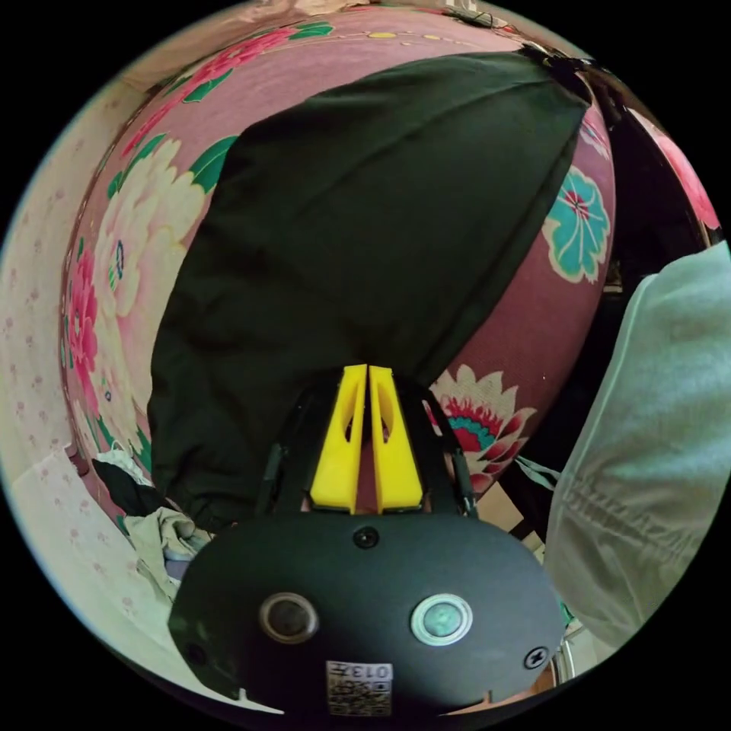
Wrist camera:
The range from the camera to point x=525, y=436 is 212 mm.
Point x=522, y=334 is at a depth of 185 mm.
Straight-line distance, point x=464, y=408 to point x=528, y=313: 120 mm.
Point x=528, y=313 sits 179 mm from the camera.
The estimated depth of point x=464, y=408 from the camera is 205 mm.
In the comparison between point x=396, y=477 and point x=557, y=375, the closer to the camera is point x=396, y=477.
